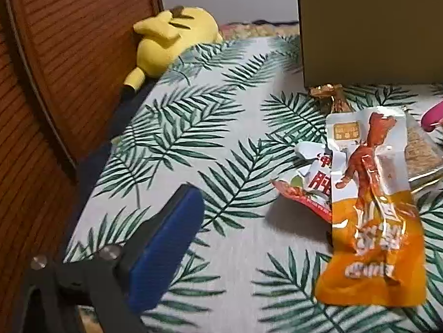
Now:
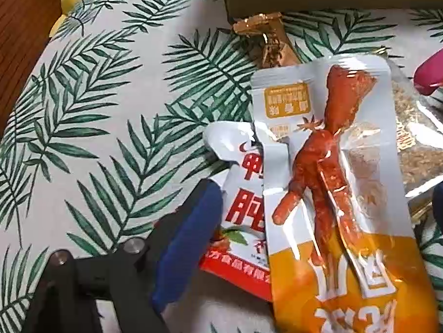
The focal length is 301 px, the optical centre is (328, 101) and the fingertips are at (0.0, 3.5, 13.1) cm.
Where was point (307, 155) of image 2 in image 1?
[357, 154]
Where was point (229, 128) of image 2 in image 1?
[310, 145]
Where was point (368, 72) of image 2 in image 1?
[393, 117]
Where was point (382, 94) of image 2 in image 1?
[400, 128]
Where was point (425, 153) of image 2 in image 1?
[423, 160]
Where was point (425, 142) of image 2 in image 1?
[424, 155]
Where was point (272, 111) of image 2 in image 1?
[337, 136]
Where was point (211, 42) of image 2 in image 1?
[294, 100]
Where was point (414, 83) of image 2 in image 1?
[421, 124]
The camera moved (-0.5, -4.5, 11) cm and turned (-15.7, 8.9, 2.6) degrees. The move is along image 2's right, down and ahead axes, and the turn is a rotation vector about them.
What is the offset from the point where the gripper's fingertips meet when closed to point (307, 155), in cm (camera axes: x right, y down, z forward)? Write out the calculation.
Match in image 1: (357, 154)
Lens distortion: small
Without the rotation = (357, 154) rotated by (15.7, -8.9, -2.6) degrees = (310, 70)
Disparity in y = 70 - 155 = -85 px
Pixels from centre = 70 - 101 = -31 px
Depth = (focal length * move down - pixels from centre * move ahead) / disparity = (301 * (-4.5) - (-31) * 11) / (-85) = (-1354.5 - (-341)) / (-85) = -1013.5 / (-85) = 11.9 cm
Right of the camera = (x - centre x) * depth / focal length = (307 - 328) * 11.9 / 301 = -0.8 cm
Down from the camera = (y - centre y) * depth / focal length = (155 - 101) * 11.9 / 301 = 2.1 cm
From the fingertips = (right, down, depth) - fingertips = (-0.8, 2.1, 11.9) - (0.0, 3.5, 13.1) = (-0.8, -1.4, -1.2) cm
Between the fingers? maybe
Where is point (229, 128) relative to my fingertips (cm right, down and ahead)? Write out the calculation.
Match in image 1: (310, 145)
Lens distortion: small
Without the rotation = (310, 145) rotated by (15.7, -8.9, -2.6) degrees = (262, 64)
Disparity in y = 64 - 128 = -64 px
Pixels from centre = 64 - 101 = -37 px
Depth = (focal length * move down - pixels from centre * move ahead) / disparity = (301 * (-4.5) - (-37) * 11) / (-64) = (-1354.5 - (-407)) / (-64) = -947.5 / (-64) = 14.8 cm
Right of the camera: about -5.1 cm
Down from the camera: about 1.4 cm
From the fingertips = (right, down, depth) - fingertips = (-5.1, 1.4, 14.8) - (0.0, 3.5, 13.1) = (-5.1, -2.1, 1.7) cm
Between the fingers? no
